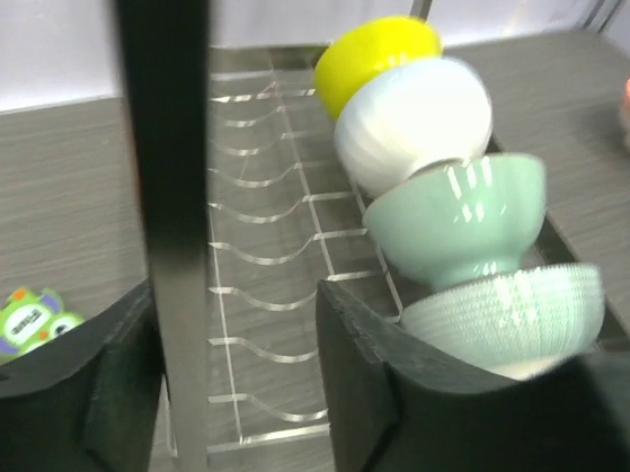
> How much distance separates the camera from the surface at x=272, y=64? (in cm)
approx. 57.5 cm
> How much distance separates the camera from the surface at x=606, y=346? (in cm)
approx. 40.4 cm
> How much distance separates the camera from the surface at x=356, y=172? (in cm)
approx. 36.8 cm
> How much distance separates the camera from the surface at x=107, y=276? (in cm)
approx. 37.0 cm
